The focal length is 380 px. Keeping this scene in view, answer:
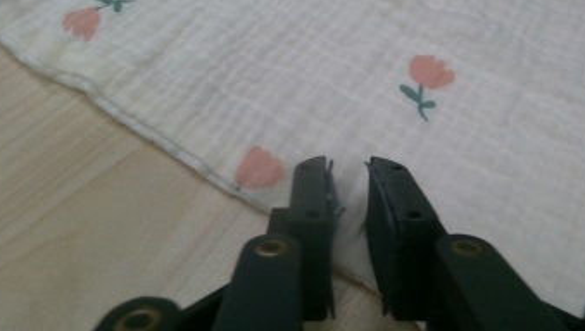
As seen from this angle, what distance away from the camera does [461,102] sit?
0.133 metres

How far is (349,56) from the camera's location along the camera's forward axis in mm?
143

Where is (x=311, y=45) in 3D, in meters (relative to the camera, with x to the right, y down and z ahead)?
(0.008, -0.047, 0.146)

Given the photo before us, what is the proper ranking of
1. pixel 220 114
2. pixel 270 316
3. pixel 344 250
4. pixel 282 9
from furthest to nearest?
1. pixel 282 9
2. pixel 220 114
3. pixel 344 250
4. pixel 270 316

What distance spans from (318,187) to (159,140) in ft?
0.221

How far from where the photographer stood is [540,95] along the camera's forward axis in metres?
0.133

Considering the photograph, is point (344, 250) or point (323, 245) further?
point (344, 250)

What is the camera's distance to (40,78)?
0.142 m

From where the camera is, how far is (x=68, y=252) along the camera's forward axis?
0.112 metres

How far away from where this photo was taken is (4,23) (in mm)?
155

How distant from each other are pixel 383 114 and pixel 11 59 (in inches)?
5.55

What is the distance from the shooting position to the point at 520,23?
0.487 ft

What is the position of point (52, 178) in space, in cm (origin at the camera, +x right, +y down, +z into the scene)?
(-7.7, 0.4, 12.3)

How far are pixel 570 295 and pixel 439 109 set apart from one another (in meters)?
0.070

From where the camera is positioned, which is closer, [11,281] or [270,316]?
[270,316]

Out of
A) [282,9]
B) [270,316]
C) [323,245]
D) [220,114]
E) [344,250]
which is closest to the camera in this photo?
[270,316]

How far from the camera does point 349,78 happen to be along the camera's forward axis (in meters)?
0.138

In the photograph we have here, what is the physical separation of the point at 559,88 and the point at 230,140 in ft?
0.399

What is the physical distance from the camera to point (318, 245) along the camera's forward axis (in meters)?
0.073

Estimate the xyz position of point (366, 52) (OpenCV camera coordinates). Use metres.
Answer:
(0.029, -0.044, 0.144)

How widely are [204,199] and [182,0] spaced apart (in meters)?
0.091

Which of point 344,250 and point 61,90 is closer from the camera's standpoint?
point 344,250
